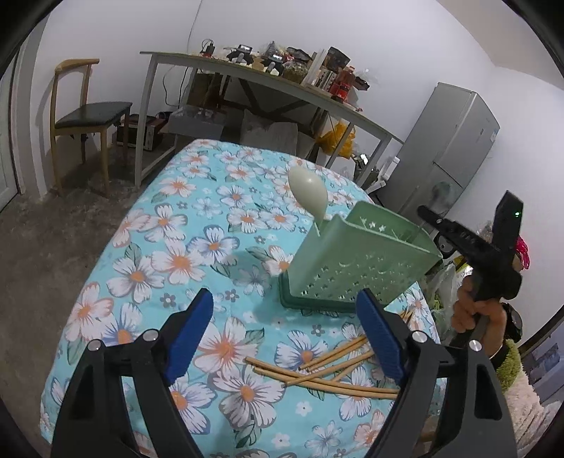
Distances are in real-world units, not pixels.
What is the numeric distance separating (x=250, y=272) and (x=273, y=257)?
0.155ft

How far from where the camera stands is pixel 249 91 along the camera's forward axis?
4.672 ft

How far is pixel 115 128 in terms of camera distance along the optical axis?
3.656 ft

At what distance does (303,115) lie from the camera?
159.2 cm

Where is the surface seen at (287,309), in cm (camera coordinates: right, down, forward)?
(0.7, 8.9, 25.9)

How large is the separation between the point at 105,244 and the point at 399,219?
3.210 ft

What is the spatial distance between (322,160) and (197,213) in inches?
59.17

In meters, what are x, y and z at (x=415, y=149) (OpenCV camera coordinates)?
(1.343, -0.888, 1.749)

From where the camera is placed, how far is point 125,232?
9.26 inches

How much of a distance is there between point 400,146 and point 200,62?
7.039 feet

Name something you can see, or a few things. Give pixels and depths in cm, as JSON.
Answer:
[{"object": "cream spoon", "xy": [308, 194], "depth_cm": 21.5}]

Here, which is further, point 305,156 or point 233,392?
point 305,156

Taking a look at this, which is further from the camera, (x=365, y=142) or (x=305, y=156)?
(x=365, y=142)

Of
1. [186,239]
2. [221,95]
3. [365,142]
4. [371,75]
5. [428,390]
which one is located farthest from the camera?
[365,142]

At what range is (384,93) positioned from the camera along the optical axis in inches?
63.99

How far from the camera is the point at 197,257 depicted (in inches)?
10.22

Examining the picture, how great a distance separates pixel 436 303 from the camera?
1.072 metres

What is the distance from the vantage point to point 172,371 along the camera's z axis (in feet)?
0.205
